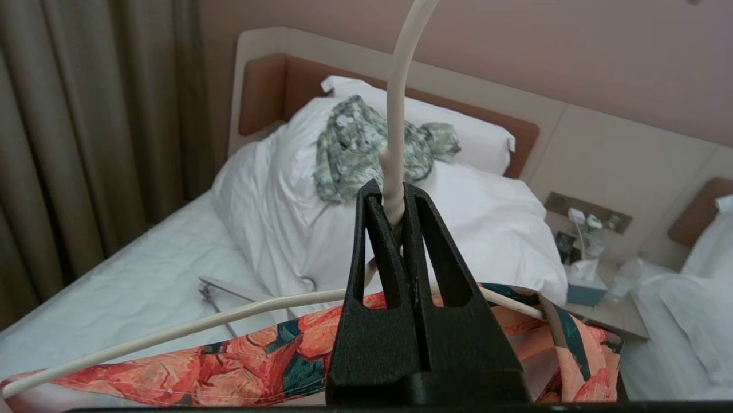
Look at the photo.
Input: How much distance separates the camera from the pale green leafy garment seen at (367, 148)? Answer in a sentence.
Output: The photo places the pale green leafy garment seen at (367, 148) at a depth of 0.98 metres.
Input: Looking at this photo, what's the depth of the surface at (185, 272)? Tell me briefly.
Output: The surface at (185, 272) sits 1.04 metres from the camera.
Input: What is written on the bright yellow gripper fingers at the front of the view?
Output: The gripper fingers are black, not yellow.
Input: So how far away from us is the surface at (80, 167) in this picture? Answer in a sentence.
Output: The camera is separated from the surface at (80, 167) by 1.42 metres.
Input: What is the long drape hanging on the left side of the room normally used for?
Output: It is normally used to cover a window and block light.
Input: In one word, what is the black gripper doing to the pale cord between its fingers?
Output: Gripping
